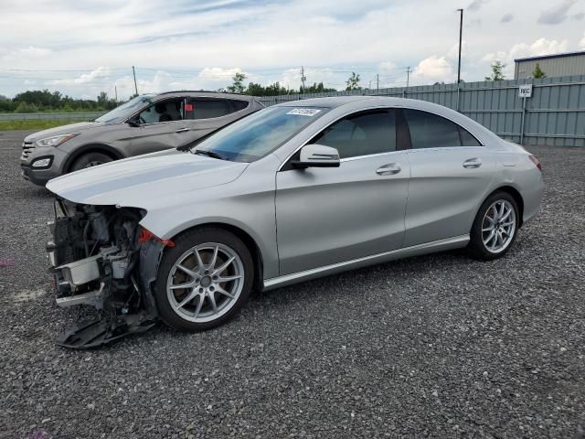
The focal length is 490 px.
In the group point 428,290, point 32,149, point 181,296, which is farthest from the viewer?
point 32,149

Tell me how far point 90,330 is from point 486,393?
2563mm

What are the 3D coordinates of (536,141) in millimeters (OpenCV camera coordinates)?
(8339, -2675, 16922)

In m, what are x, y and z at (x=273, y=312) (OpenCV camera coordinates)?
(-0.15, 0.72, 3.84)

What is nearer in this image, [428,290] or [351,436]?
[351,436]

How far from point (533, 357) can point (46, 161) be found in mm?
7401

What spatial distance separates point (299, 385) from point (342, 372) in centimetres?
29

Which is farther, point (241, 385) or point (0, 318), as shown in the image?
point (0, 318)

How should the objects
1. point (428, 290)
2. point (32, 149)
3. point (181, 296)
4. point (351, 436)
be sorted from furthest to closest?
point (32, 149) > point (428, 290) > point (181, 296) > point (351, 436)

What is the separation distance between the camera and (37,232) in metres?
6.18

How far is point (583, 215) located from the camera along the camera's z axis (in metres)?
6.79

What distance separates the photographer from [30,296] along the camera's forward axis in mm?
4152

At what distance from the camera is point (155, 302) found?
3.28 meters

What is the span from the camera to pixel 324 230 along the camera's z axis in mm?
3848

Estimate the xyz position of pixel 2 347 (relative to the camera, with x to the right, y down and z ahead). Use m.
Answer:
(-1.95, 0.86, 3.32)

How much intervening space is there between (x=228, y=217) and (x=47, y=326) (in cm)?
158

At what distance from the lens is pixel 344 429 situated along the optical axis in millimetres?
2500

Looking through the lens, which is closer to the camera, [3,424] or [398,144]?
[3,424]

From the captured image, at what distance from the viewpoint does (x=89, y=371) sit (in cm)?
302

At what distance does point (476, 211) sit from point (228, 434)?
129 inches

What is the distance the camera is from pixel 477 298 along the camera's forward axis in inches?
161

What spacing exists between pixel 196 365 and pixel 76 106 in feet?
268

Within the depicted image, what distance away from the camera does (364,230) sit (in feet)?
13.3
